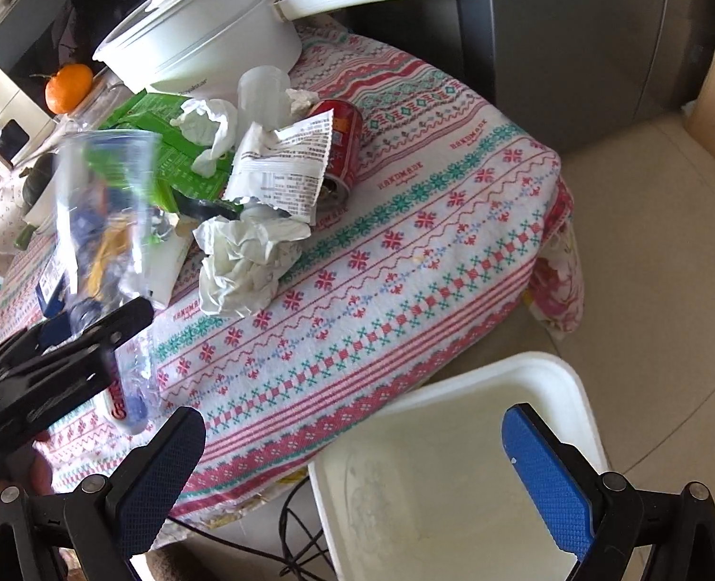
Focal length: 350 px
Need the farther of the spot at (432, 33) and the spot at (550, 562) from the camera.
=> spot at (432, 33)
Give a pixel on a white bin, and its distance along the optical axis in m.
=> (449, 481), 0.364 m
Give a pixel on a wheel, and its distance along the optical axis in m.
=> No wheel visible.
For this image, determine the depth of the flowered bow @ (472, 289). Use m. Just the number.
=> Flowered bow not visible.
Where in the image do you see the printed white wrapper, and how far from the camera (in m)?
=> (283, 172), 0.227 m
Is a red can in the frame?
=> Yes.
